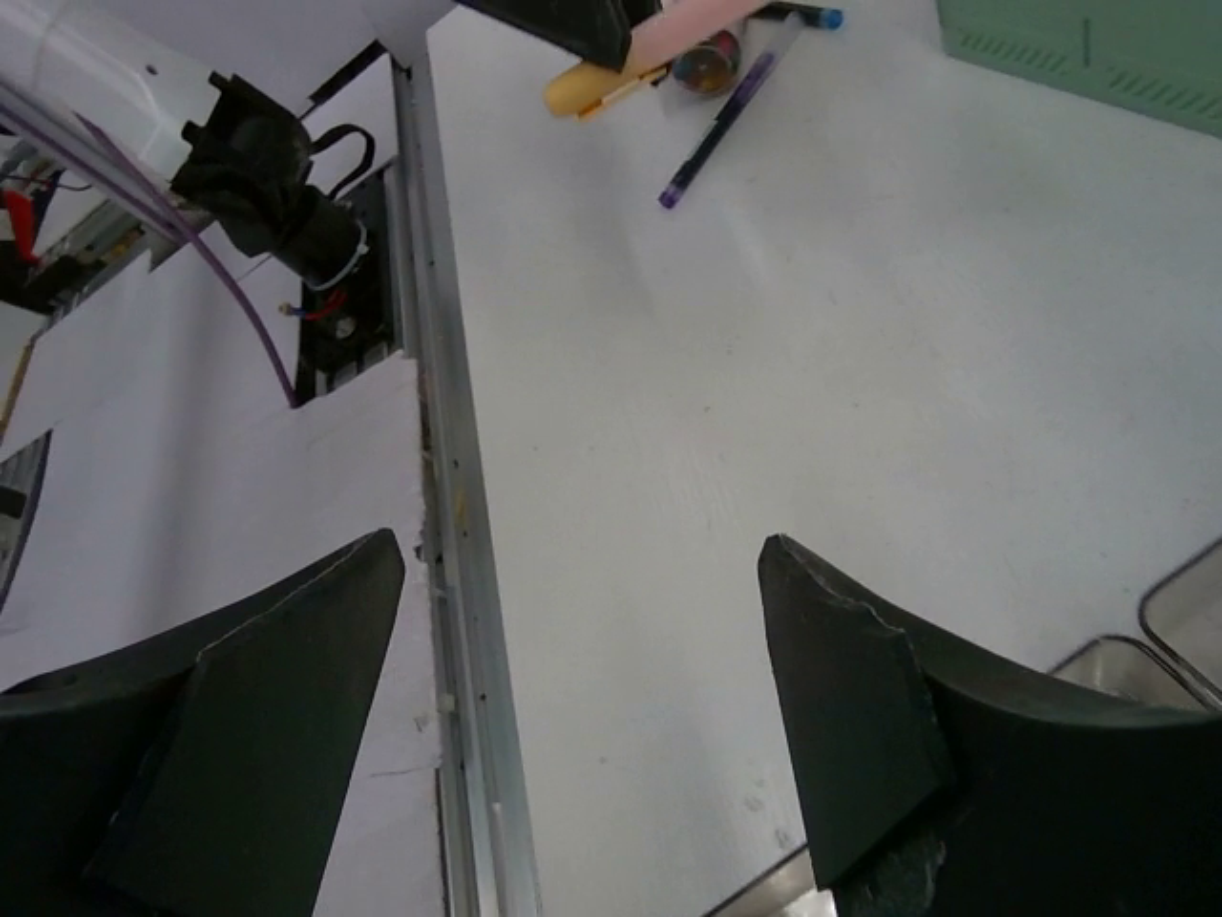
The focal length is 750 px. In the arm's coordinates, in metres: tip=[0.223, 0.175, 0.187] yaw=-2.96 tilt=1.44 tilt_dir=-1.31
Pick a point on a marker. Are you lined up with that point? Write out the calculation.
Marker: at (659, 48)
Going straight down, the gripper lands at: (810, 721)
Offset right in the picture ≈ 0.015 m (measured in the arm's xy plane; from this camera angle, the point appears left of the landing spot)
Offset up in the picture ≈ 0.187 m
Picture right, in the arm's axes = (cos(yaw), sin(yaw)) = (cos(-2.96), sin(-2.96)) = (-0.984, -0.181)
Picture up, in the arm's axes = (-sin(yaw), cos(yaw)) = (0.181, -0.984)
Move = offset right × picture right + offset up × picture up = 0.015 × (-0.984, -0.181) + 0.187 × (0.181, -0.984) = (0.019, -0.187) m
Target = tip + move = (0.223, 0.175) + (0.019, -0.187) = (0.242, -0.012) m
Distance to move = √(0.019² + (-0.187)²) = 0.188 m
Lined up (within 0.02 m)? 0.188 ≥ 0.02, so no
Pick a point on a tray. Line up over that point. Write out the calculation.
Tray: at (1184, 612)
Going straight down, the gripper lands at: (810, 721)
Offset right in the picture ≈ 0.125 m
Offset up in the picture ≈ 0.021 m
Picture right, in the arm's axes = (cos(yaw), sin(yaw)) = (cos(-2.96), sin(-2.96)) = (-0.984, -0.181)
Picture up, in the arm's axes = (-sin(yaw), cos(yaw)) = (0.181, -0.984)
Move = offset right × picture right + offset up × picture up = 0.125 × (-0.984, -0.181) + 0.021 × (0.181, -0.984) = (-0.119, -0.043) m
Target = tip + move = (0.223, 0.175) + (-0.119, -0.043) = (0.104, 0.132) m
Distance to move = √((-0.119)² + (-0.043)²) = 0.127 m
Already lined up (within 0.02 m)? 0.127 ≥ 0.02, so no
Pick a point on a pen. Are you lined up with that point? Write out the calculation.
Pen: at (716, 130)
Going straight down, the gripper lands at: (810, 721)
Offset right in the picture ≈ -0.009 m
Offset up in the picture ≈ 0.335 m
Picture right, in the arm's axes = (cos(yaw), sin(yaw)) = (cos(-2.96), sin(-2.96)) = (-0.984, -0.181)
Picture up, in the arm's axes = (-sin(yaw), cos(yaw)) = (0.181, -0.984)
Move = offset right × picture right + offset up × picture up = -0.009 × (-0.984, -0.181) + 0.335 × (0.181, -0.984) = (0.069, -0.328) m
Target = tip + move = (0.223, 0.175) + (0.069, -0.328) = (0.292, -0.153) m
Distance to move = √(0.069² + (-0.328)²) = 0.335 m
Lined up (within 0.02 m)? 0.335 ≥ 0.02, so no
